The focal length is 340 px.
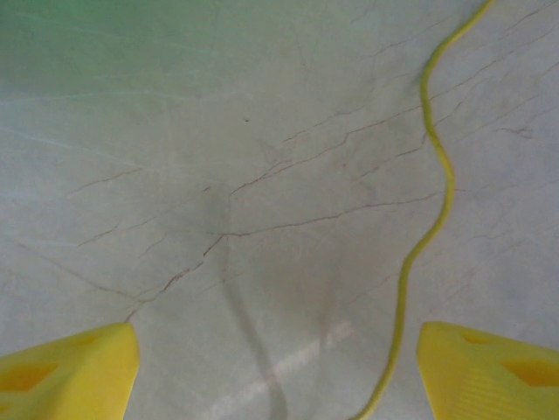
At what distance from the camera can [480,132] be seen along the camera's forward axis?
150mm

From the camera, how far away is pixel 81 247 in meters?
0.113

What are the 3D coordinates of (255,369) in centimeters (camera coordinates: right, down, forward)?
(-0.7, 5.9, 12.7)

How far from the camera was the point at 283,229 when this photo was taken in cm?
12.9

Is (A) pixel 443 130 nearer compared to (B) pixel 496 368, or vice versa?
(B) pixel 496 368

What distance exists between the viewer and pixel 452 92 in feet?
0.481

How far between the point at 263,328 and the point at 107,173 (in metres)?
0.077

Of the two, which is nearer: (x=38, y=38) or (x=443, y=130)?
(x=38, y=38)

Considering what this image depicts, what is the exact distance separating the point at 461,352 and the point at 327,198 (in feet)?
0.238

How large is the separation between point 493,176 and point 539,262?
47 mm

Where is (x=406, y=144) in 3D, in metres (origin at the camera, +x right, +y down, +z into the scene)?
(0.055, -0.027, 0.141)

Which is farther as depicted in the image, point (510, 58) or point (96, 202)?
point (510, 58)

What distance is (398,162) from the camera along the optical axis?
14.0 centimetres

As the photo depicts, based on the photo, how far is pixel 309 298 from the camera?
13.1 centimetres

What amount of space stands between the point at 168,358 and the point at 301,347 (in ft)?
0.161

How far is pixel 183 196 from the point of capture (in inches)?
4.74

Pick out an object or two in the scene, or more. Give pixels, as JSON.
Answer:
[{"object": "yellow cable", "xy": [449, 178]}]

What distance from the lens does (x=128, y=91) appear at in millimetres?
116
